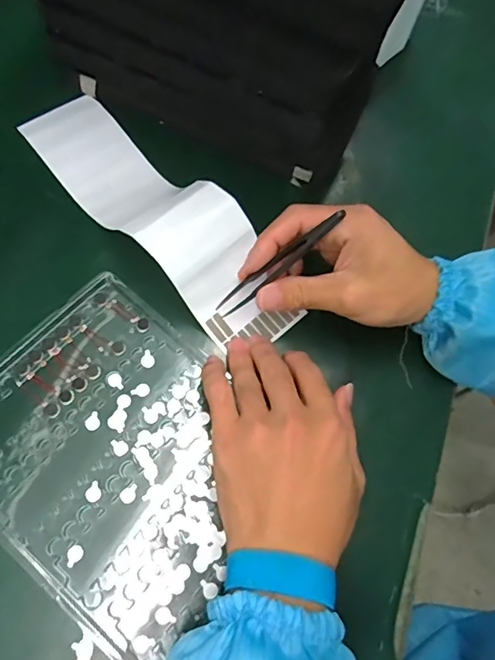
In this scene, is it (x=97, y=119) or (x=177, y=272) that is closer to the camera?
(x=177, y=272)

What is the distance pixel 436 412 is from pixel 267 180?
22.9 centimetres

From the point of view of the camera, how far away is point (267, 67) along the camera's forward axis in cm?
32.4

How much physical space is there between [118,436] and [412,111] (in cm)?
42.1

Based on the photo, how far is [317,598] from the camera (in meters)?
0.238

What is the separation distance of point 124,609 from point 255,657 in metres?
0.116

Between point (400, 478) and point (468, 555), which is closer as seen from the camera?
point (400, 478)

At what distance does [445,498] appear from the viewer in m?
1.102

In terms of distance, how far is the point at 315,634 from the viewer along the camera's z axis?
223 mm

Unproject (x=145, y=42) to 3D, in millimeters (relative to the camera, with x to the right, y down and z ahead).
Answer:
(-75, -213, 364)

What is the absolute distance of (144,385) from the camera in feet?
1.115

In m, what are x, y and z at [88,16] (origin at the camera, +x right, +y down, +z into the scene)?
(-0.119, -0.234, 0.368)

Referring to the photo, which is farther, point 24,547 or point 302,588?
point 24,547

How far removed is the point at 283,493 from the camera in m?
0.256

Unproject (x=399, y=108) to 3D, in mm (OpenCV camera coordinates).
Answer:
(155, -226, 503)

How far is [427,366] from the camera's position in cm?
36.8

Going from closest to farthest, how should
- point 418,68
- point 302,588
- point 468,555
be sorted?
point 302,588 → point 418,68 → point 468,555

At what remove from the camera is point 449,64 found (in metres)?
0.507

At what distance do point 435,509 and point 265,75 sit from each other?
104.3cm

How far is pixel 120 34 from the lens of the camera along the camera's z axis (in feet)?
1.208

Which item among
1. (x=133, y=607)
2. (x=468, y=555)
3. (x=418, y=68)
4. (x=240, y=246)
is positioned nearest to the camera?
(x=133, y=607)

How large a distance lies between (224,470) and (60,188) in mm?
265

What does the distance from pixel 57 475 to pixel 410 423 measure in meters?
0.243
